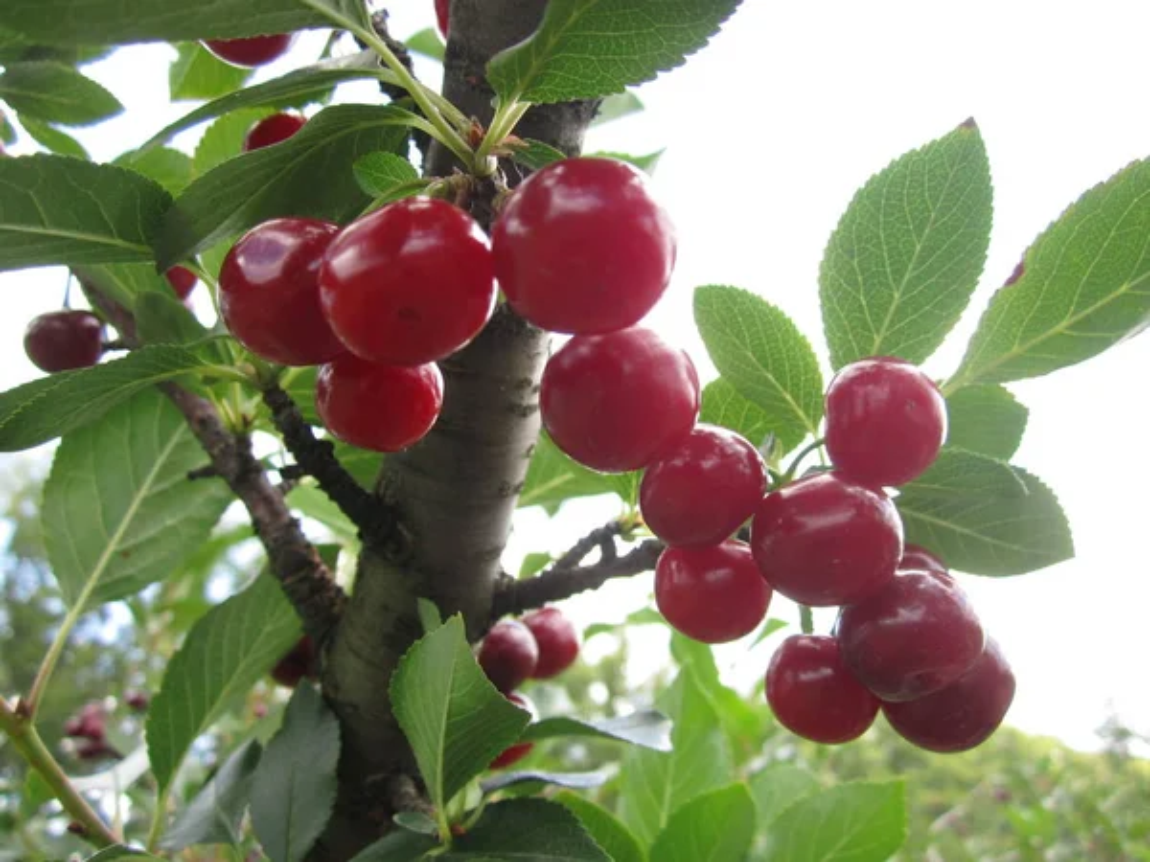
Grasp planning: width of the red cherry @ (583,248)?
2.1 centimeters
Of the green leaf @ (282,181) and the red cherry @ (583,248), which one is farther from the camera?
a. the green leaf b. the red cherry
a
